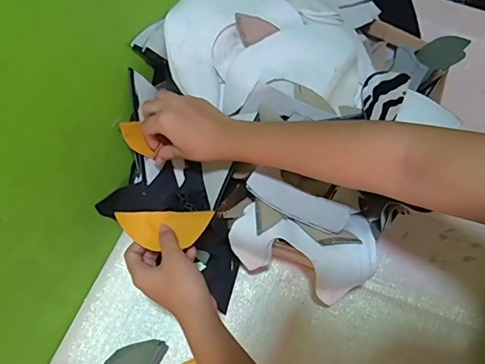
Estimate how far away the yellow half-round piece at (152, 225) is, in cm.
48.4
